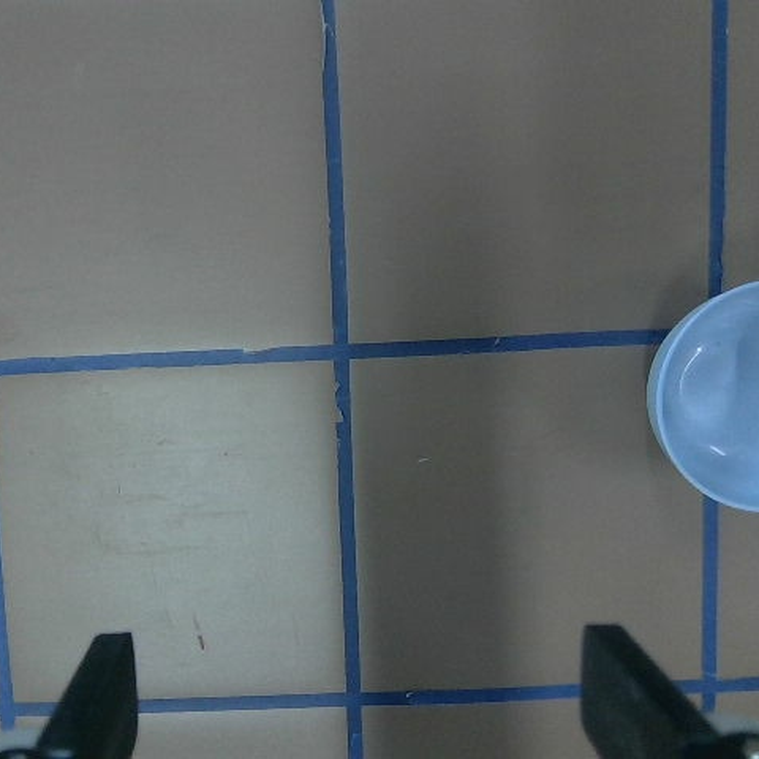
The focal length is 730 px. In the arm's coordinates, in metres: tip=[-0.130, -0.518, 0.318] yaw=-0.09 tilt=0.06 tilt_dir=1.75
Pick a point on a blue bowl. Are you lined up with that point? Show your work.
Blue bowl: pixel (736, 396)
Spot straight below the gripper: (327, 441)
Offset right in the image ≈ 0.264 m
Offset up in the image ≈ 0.025 m
Image right, in the arm's axes = (cos(yaw), sin(yaw)) = (cos(-0.09), sin(-0.09)) = (0.996, -0.090)
Image up, in the arm's axes = (-sin(yaw), cos(yaw)) = (0.090, 0.996)
Move = offset right × image right + offset up × image up = 0.264 × (0.996, -0.090) + 0.025 × (0.090, 0.996) = (0.265, 0.001) m
New position = tip + move = (-0.130, -0.518) + (0.265, 0.001) = (0.135, -0.517) m
Distance to move = √(0.265² + 0.001²) = 0.265 m
Lined up (within 0.02 m)? 0.265 ≥ 0.02, so no
